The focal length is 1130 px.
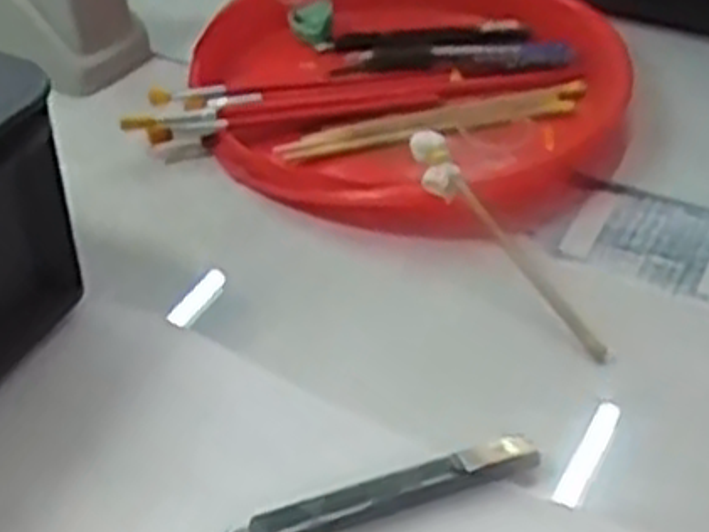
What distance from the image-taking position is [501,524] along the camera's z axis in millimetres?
423

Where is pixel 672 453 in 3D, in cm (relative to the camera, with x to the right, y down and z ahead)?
(12.7, 7.5, 45.6)

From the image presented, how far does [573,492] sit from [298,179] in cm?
24.2

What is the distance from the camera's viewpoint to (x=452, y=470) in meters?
0.442

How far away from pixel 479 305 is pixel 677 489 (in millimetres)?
137

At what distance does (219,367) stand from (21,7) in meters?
0.329

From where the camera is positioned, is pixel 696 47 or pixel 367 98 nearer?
pixel 367 98

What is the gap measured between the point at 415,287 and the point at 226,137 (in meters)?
0.146

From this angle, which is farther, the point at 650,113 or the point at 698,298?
the point at 650,113

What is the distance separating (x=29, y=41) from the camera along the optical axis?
2.306ft

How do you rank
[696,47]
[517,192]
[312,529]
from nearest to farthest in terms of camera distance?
[312,529] → [517,192] → [696,47]

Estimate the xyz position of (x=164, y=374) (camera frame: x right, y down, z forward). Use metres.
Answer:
(-0.082, 0.047, 0.485)

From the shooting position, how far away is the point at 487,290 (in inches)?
21.43

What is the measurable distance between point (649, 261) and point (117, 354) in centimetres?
26.3

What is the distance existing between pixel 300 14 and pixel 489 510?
0.417 meters

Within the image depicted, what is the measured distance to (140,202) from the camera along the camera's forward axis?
608 millimetres

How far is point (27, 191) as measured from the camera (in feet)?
1.582

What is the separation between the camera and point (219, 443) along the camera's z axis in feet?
1.495

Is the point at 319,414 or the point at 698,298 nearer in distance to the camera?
the point at 319,414

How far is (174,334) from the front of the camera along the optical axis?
19.91 inches

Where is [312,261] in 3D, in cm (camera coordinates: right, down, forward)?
(-2.2, -0.2, 57.8)

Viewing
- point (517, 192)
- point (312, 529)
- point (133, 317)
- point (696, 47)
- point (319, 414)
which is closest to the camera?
point (312, 529)

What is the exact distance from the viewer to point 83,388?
475mm
